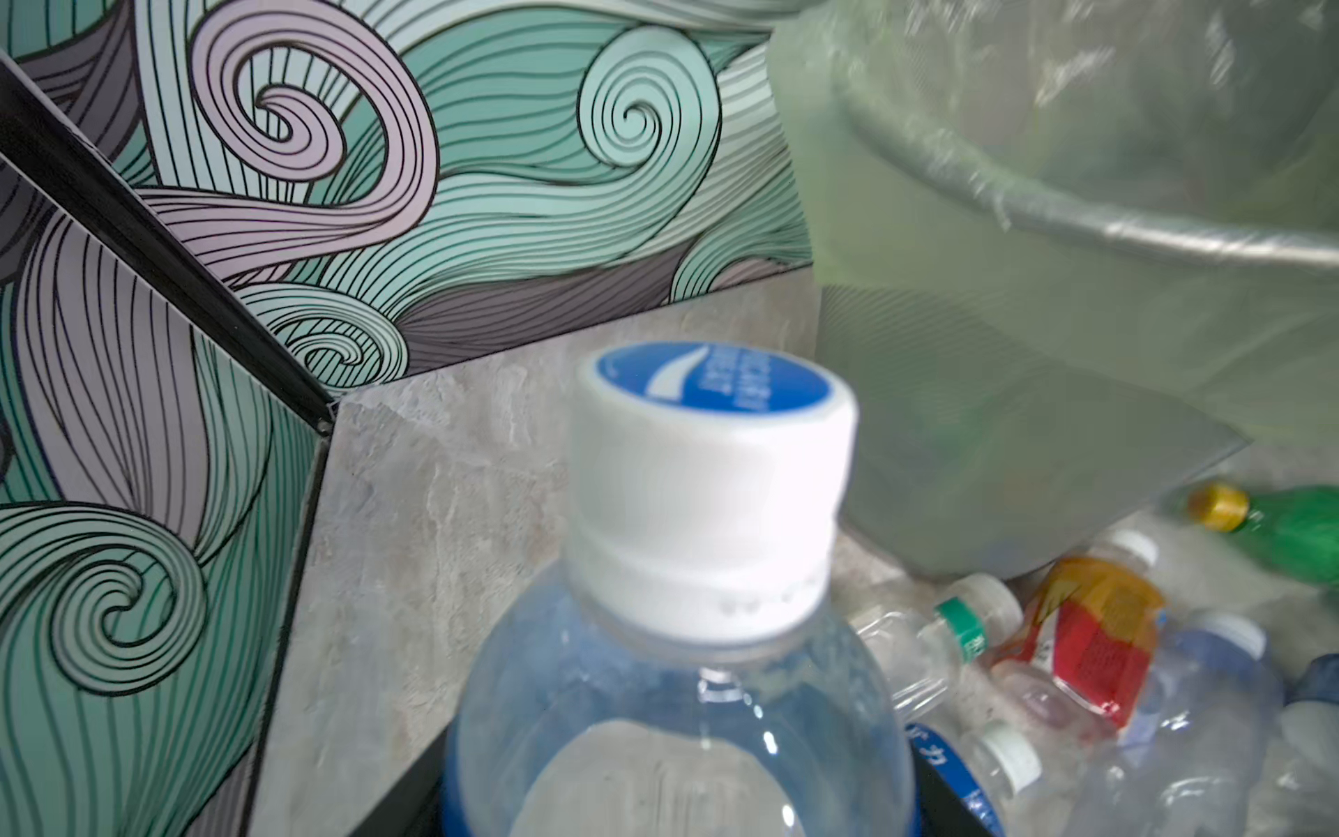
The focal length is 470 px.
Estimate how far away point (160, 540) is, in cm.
36.3
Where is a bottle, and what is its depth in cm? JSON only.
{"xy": [1071, 664], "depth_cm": 26.4}
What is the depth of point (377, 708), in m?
0.349
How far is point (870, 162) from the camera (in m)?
0.193
